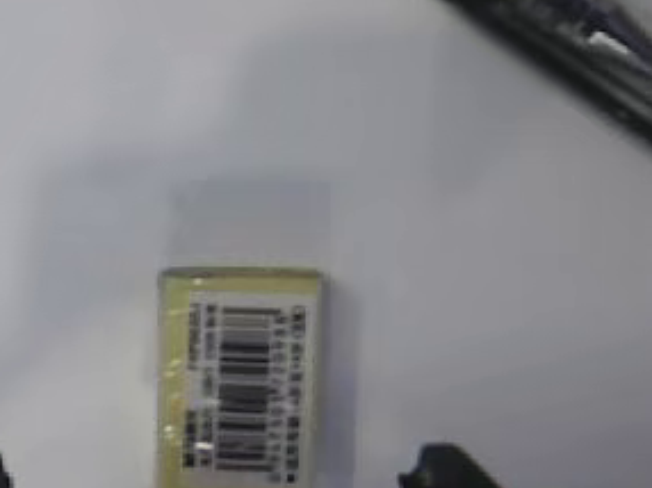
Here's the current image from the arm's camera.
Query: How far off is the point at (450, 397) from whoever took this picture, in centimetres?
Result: 16.4 centimetres
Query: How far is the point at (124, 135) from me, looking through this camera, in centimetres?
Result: 15.7 centimetres
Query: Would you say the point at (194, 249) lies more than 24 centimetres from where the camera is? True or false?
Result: false
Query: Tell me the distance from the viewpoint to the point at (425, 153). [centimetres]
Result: 16.0 centimetres
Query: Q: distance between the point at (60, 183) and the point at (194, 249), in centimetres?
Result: 2.2 centimetres
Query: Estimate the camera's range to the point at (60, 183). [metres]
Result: 0.158 metres
